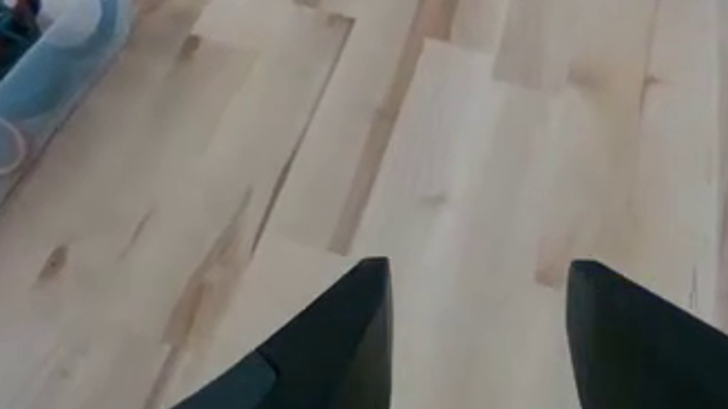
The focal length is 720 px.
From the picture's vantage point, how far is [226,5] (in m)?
0.432

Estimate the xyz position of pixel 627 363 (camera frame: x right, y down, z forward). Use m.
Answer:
(0.031, 0.018, 0.082)

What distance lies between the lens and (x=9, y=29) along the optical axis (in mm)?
362

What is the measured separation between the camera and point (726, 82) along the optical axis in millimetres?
413

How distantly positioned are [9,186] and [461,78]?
9.46 inches

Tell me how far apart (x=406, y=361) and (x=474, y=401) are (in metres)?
0.034

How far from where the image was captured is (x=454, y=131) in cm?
38.7

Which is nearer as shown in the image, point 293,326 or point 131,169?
point 293,326

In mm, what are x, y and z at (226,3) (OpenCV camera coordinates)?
(-82, -122, 433)

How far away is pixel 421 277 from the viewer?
0.340m

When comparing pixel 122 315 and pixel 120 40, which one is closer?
pixel 122 315

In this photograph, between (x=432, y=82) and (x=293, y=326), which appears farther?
(x=432, y=82)

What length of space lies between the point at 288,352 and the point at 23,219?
0.313 metres

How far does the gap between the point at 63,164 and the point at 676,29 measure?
1.201 feet

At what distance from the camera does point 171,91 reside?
1.294ft

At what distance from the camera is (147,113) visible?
387mm

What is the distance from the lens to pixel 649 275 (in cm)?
34.3

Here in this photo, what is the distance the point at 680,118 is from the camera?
0.397m

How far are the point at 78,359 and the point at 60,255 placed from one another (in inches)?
2.08

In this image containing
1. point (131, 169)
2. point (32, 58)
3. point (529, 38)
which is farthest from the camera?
point (529, 38)

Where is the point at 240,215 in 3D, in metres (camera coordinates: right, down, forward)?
(-0.059, 0.005, 0.355)

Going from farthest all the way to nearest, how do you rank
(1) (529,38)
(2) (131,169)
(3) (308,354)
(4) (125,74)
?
1. (1) (529,38)
2. (4) (125,74)
3. (2) (131,169)
4. (3) (308,354)
